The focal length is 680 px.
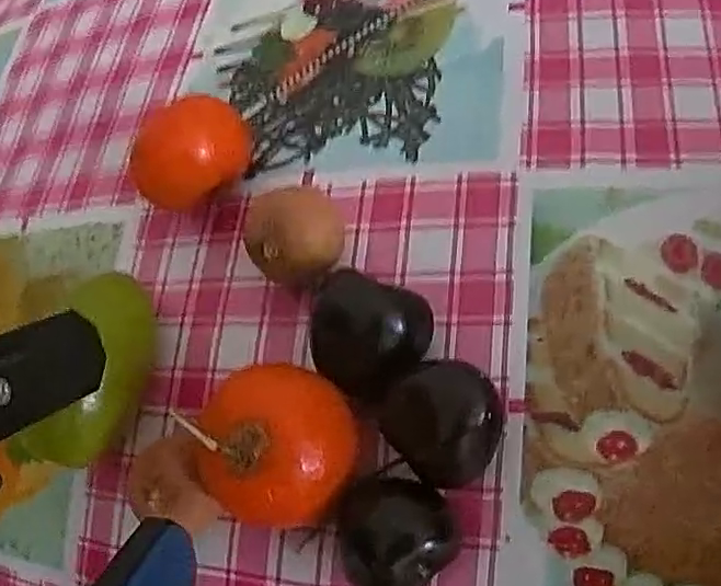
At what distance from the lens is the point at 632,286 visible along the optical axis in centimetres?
14.9

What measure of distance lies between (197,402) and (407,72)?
0.114 meters

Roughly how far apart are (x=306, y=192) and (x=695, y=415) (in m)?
0.108

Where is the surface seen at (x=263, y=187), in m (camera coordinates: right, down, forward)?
(-0.030, -0.032, 0.200)

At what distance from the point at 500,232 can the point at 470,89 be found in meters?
0.049

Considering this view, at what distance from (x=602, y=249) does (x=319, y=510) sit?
0.090 metres

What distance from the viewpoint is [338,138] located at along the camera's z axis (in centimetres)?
19.7

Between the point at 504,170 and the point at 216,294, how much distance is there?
8.8 cm

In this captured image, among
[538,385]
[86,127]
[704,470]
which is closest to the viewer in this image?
[704,470]

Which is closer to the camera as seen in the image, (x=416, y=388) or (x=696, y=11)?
(x=416, y=388)

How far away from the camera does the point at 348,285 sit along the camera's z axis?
15.2 centimetres

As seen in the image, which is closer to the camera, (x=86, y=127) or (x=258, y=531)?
(x=258, y=531)

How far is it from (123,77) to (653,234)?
20.7 centimetres

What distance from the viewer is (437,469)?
13.6cm

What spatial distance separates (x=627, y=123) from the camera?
0.166 meters

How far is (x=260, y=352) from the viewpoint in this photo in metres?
0.179

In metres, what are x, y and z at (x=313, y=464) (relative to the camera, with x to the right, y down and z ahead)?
(-0.010, 0.035, 0.135)

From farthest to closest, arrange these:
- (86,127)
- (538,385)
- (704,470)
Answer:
1. (86,127)
2. (538,385)
3. (704,470)

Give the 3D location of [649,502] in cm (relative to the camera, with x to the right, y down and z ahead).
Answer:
(6.2, 4.5, 13.1)

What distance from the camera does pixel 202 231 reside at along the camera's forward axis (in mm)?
203

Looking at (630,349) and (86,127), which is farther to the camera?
(86,127)

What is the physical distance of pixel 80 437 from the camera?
162 millimetres

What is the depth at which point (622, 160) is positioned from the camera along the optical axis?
16.2 cm
